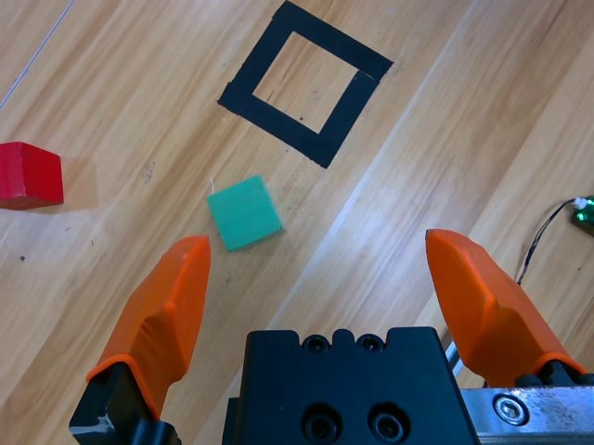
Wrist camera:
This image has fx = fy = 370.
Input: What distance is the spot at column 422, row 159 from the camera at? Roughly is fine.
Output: around 11 inches
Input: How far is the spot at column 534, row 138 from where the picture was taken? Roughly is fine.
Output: around 11 inches
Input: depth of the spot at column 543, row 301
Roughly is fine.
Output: around 11 inches
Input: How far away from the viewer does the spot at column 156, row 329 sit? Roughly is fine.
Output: around 4 inches
